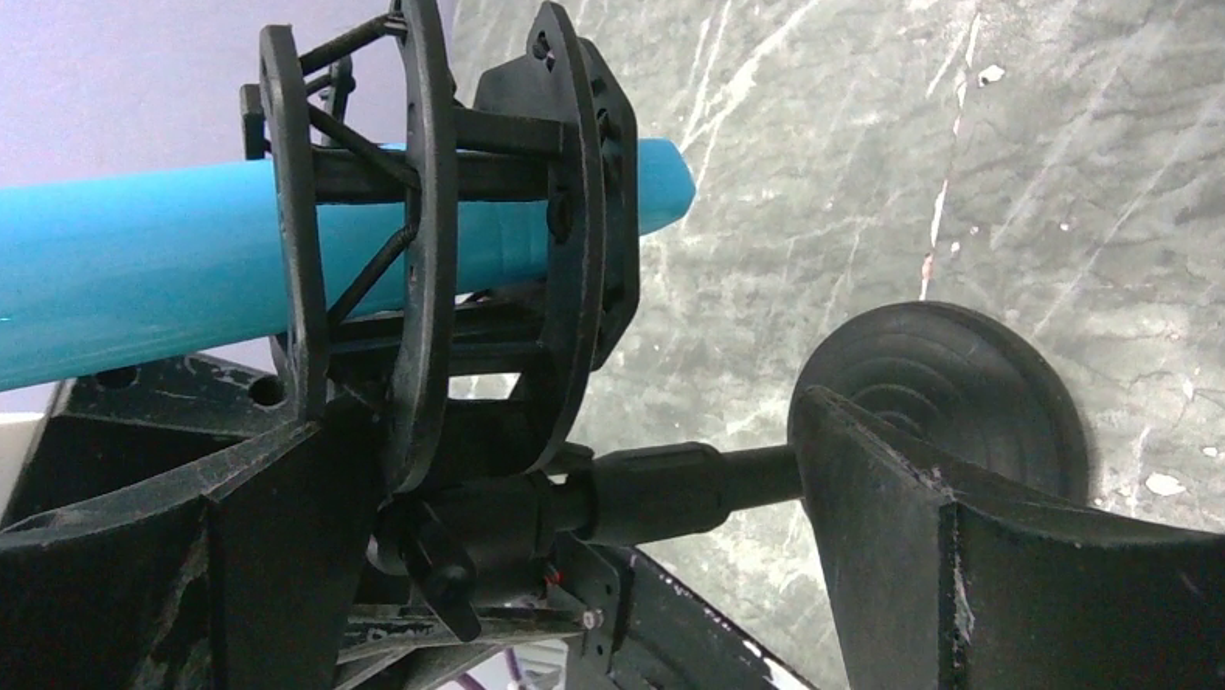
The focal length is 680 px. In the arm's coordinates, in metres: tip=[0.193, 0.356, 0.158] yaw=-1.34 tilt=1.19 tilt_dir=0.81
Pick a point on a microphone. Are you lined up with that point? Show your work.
Microphone: pixel (142, 269)
Going straight down, the gripper lands at: (942, 372)
Offset right in the image ~ 0.005 m, ignoring height (the point only appears left of the landing spot because of the viewpoint)
Offset up in the image ~ 0.025 m
Image right, in the arm's axes = (cos(yaw), sin(yaw)) = (cos(-1.34), sin(-1.34)) = (0.229, -0.973)
Image up, in the arm's axes = (-sin(yaw), cos(yaw)) = (0.973, 0.229)
Move = offset right * image right + offset up * image up = 0.005 * (0.229, -0.973) + 0.025 * (0.973, 0.229) = (0.025, 0.001) m
New position = tip + move = (0.193, 0.356) + (0.025, 0.001) = (0.218, 0.357) m
Distance to move = sqrt(0.025**2 + 0.001**2) = 0.025 m
Lined up (within 0.02 m)? 0.025 >= 0.02, so no
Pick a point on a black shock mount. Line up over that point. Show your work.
Black shock mount: pixel (421, 254)
Going straight down, the gripper lands at: (942, 372)
Offset right in the image ~ 0.028 m, ignoring height (the point only appears left of the landing spot because of the viewpoint)
Offset up in the image ~ 0.026 m
Image right, in the arm's axes = (cos(yaw), sin(yaw)) = (cos(-1.34), sin(-1.34)) = (0.229, -0.973)
Image up, in the arm's axes = (-sin(yaw), cos(yaw)) = (0.973, 0.229)
Move = offset right * image right + offset up * image up = 0.028 * (0.229, -0.973) + 0.026 * (0.973, 0.229) = (0.032, -0.021) m
New position = tip + move = (0.193, 0.356) + (0.032, -0.021) = (0.225, 0.335) m
Distance to move = sqrt(0.032**2 + (-0.021)**2) = 0.038 m
Already lined up (within 0.02 m)? 0.038 >= 0.02, so no
